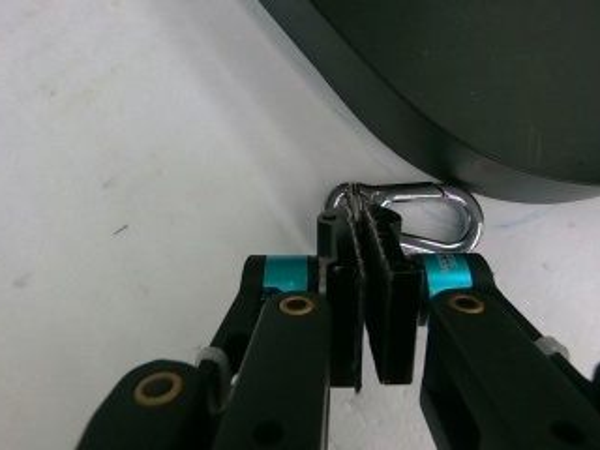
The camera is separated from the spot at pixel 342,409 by 12.1 cm.
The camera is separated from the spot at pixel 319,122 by 13.2 cm.
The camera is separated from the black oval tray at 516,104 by 13.2 cm.
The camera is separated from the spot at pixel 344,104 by 13.3 cm.
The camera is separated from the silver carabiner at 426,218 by 12.8 cm.
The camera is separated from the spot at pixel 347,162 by 13.0 cm.
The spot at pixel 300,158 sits 13.0 cm from the camera.
